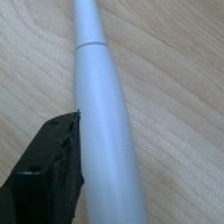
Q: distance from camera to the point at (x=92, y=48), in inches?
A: 6.2
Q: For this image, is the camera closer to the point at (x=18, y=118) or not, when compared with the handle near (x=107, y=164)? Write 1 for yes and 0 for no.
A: 0
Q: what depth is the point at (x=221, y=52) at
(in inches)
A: 6.9
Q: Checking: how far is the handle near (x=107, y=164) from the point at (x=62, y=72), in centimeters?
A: 6.2
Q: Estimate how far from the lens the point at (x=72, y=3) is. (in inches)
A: 6.8
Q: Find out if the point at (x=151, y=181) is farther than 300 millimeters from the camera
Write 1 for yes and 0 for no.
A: 0
